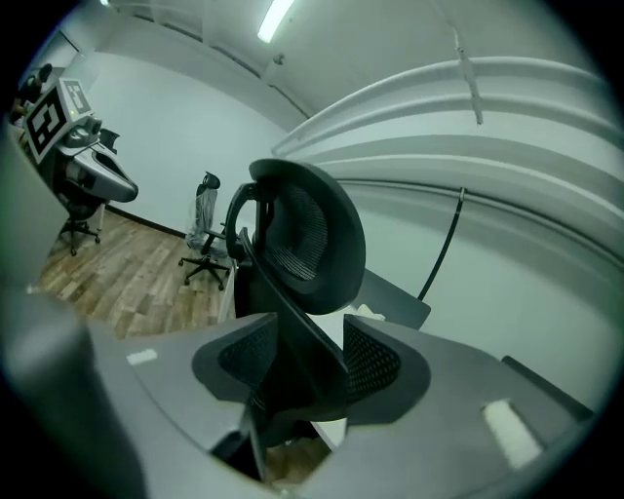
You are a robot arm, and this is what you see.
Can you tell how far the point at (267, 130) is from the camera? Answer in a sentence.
It's roughly 2062mm from the lens.
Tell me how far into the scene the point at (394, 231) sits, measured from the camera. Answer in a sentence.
It's roughly 1036mm from the lens.
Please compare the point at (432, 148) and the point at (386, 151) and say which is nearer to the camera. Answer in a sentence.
The point at (432, 148) sits closer.
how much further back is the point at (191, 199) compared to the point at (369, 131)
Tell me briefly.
746mm, approximately.
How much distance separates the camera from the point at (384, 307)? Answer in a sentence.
It's roughly 659mm from the lens.
